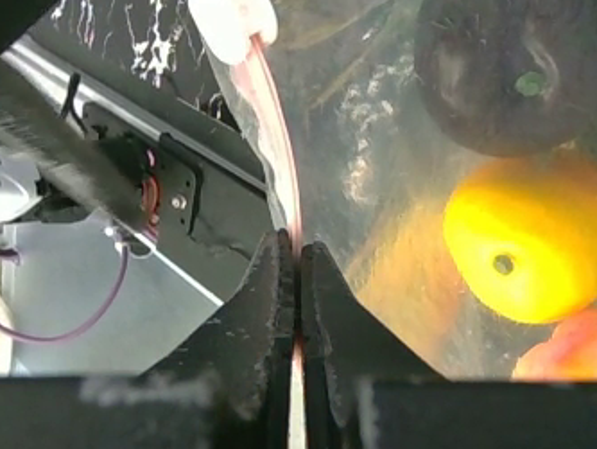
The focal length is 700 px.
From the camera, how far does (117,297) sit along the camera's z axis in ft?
2.650

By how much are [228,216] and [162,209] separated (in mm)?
98

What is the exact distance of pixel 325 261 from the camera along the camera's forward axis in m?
0.127

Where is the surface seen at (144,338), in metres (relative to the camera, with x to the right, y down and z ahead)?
(-0.169, 0.123, 0.788)

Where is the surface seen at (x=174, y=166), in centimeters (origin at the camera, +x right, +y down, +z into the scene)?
(-11.9, -5.7, 67.6)

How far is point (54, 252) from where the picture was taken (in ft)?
2.919

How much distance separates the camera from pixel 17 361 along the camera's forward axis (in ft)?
3.423

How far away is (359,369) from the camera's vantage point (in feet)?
0.270

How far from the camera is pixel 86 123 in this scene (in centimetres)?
75.7

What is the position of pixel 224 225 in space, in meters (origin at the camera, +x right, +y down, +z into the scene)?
(-0.067, 0.000, 0.647)

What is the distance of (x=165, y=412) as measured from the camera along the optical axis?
3.4cm

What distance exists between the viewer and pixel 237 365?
0.083 metres

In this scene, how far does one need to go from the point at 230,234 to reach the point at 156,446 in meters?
0.615

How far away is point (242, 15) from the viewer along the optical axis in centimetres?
13.3

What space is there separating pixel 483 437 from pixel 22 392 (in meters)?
0.022

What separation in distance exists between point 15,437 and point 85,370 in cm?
92.3

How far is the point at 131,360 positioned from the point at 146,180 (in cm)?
22.8
